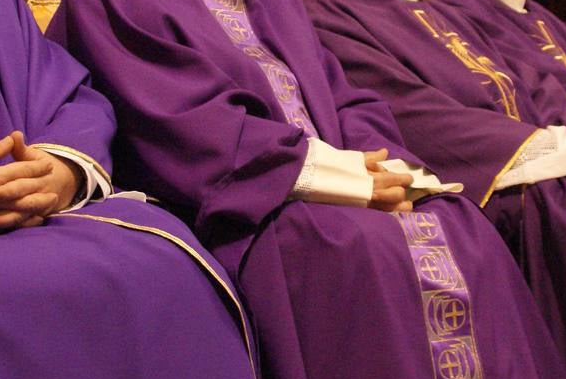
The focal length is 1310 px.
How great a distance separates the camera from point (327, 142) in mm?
3269

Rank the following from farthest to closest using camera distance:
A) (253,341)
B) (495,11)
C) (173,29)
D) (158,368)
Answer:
1. (495,11)
2. (173,29)
3. (253,341)
4. (158,368)

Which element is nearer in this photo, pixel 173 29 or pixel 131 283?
pixel 131 283

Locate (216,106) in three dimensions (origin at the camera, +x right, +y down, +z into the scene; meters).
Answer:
(-0.15, -0.19, 2.95)

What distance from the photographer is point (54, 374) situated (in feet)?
7.06

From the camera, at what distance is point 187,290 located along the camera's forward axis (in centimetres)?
239

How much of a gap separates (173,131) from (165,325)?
730 mm

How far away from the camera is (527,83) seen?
4096 millimetres

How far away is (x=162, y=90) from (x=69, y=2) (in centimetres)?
39

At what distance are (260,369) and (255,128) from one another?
0.55 m

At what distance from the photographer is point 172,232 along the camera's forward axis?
251cm

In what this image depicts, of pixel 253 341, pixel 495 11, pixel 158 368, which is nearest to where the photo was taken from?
pixel 158 368

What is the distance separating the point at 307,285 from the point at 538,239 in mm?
892

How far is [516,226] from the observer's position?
349 cm

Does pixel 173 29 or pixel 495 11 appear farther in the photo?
pixel 495 11

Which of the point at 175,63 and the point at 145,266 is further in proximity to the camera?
the point at 175,63

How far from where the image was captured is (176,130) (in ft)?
9.62

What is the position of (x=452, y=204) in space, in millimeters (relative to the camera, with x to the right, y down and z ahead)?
(411, 36, 3164)

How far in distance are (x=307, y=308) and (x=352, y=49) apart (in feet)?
3.89

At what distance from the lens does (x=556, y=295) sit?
11.2ft

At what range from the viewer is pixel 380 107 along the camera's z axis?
3515 mm

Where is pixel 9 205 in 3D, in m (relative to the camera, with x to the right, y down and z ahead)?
(-0.51, 0.03, 2.44)

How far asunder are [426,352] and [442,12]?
1637 millimetres
